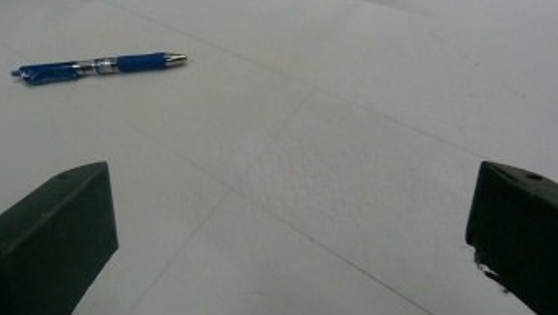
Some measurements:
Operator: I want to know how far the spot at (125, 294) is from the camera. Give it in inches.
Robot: 7.2 inches
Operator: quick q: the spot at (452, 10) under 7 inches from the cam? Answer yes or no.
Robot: No
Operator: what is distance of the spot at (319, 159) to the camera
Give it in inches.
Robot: 8.5 inches
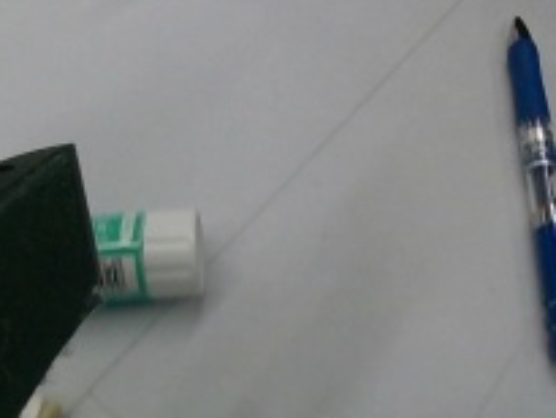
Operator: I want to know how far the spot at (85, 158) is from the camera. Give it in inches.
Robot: 8.2 inches
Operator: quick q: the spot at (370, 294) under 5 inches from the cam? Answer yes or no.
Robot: No
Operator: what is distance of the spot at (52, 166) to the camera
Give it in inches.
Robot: 3.3 inches
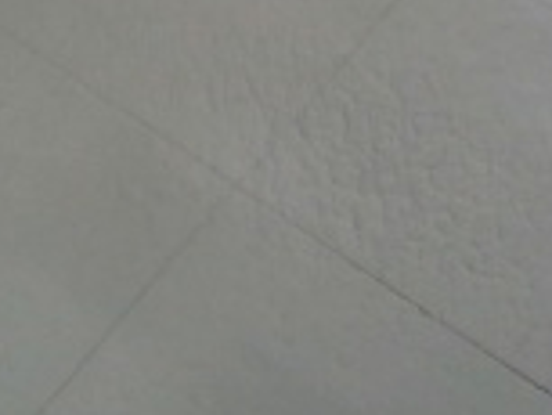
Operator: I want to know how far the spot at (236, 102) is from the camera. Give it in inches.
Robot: 8.3 inches
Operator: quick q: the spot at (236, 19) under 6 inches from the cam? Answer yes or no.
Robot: No
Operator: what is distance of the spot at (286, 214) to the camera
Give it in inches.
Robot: 7.7 inches
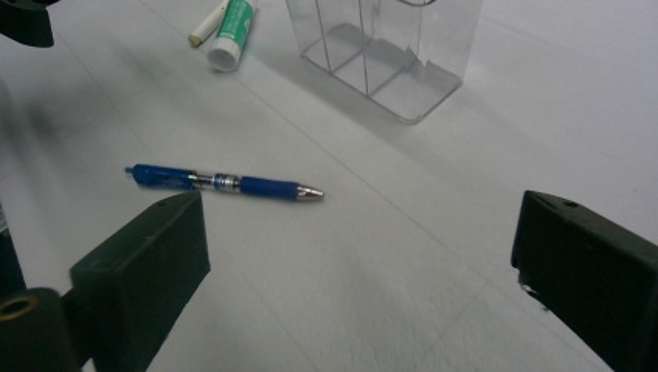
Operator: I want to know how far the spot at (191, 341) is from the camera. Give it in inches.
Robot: 7.1 inches
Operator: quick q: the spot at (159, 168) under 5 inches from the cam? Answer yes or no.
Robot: No
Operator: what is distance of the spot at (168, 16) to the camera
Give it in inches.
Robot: 14.1 inches
